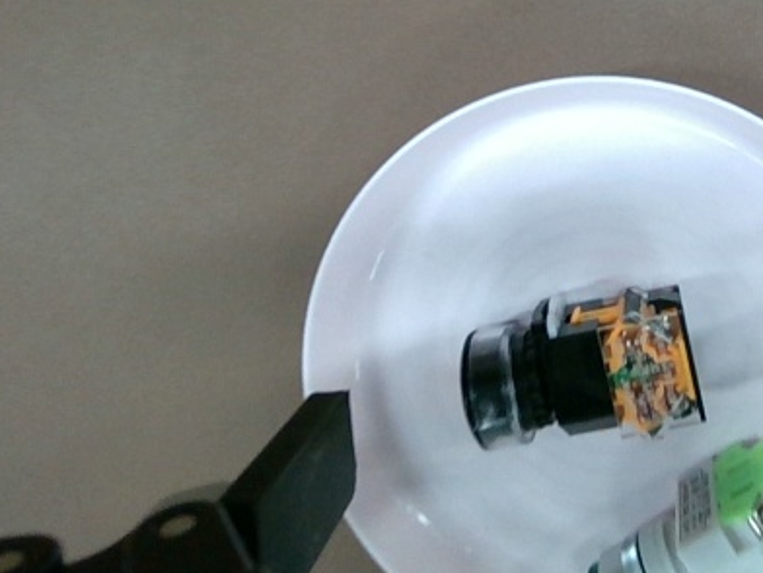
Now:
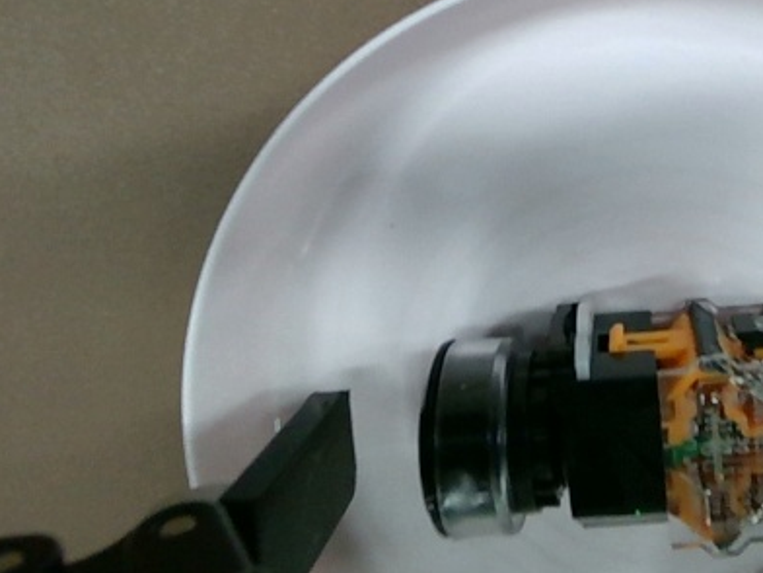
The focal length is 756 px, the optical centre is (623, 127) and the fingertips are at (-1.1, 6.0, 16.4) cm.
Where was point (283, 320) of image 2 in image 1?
[363, 320]
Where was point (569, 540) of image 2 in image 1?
[562, 444]
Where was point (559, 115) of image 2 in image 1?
[529, 180]
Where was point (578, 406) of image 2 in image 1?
[553, 356]
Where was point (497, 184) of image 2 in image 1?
[493, 223]
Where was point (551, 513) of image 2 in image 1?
[549, 428]
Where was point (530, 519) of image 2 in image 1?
[538, 434]
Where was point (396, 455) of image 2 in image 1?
[448, 399]
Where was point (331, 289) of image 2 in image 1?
[393, 298]
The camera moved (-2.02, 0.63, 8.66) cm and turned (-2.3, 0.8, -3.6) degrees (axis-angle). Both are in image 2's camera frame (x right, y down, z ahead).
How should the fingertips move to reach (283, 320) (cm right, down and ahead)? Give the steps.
In image 1: (363, 320)
Lens distortion: small
Without the rotation = (363, 320) rotated by (2.3, -0.8, 3.6) degrees = (343, 272)
Shift in x = 343 − 283 = 60 px
Pixels from centre = 343 − 623 = -280 px
Depth = (focal length × move right − pixels from centre × move ahead) ÷ shift = (756 × (-2.02) − (-280) × 8.66) ÷ 60 = (-1527.12 − (-2424.8)) ÷ 60 = 897.68 ÷ 60 = 15.0 cm
Right of the camera = (x − centre x) × depth ÷ focal length = (283 − 623) × 15.0 ÷ 756 = -6.7 cm
Down from the camera = (y − centre y) × depth ÷ focal length = (320 − 127) × 15.0 ÷ 756 = 3.8 cm
From the fingertips = (right, down, depth) − fingertips = (-6.7, 3.8, 15.0) − (-1.1, 6.0, 16.4) = (-5.6, -2.2, -1.4) cm
Would closing now pinch that exact spot? no
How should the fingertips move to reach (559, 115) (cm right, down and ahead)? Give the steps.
In image 1: (529, 180)
Lens distortion: small
Without the rotation = (529, 180) rotated by (2.3, -0.8, 3.6) degrees = (516, 143)
Shift in x = 516 − 559 = -43 px
Pixels from centre = 516 − 623 = -107 px
Depth = (focal length × move right − pixels from centre × move ahead) ÷ shift = (756 × (-2.02) − (-107) × 8.66) ÷ (-43) = (-1527.12 − (-926.62)) ÷ (-43) = -600.5 ÷ (-43) = 14.0 cm
Right of the camera = (x − centre x) × depth ÷ focal length = (559 − 623) × 14.0 ÷ 756 = -1.2 cm
Down from the camera = (y − centre y) × depth ÷ focal length = (115 − 127) × 14.0 ÷ 756 = -0.2 cm
From the fingertips = (right, down, depth) − fingertips = (-1.2, -0.2, 14.0) − (-1.1, 6.0, 16.4) = (-0.1, -6.2, -2.4) cm
Would closing now pinch that exact spot? no
